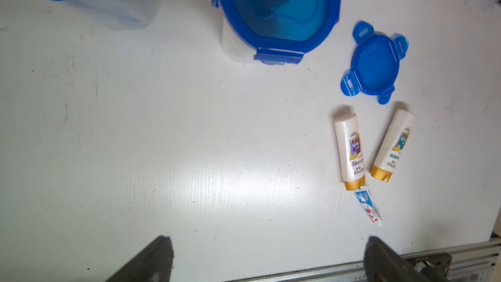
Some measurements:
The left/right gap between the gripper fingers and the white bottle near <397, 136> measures 21.7 centimetres to the right.
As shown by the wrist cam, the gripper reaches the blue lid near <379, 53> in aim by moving up.
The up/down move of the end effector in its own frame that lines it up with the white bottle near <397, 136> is 6.3 centimetres down.
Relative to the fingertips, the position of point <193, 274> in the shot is lower.
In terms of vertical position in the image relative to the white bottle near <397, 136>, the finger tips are further down.
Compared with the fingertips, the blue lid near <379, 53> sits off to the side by 17.4 centimetres to the right.
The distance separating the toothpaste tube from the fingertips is 31.2 centimetres.
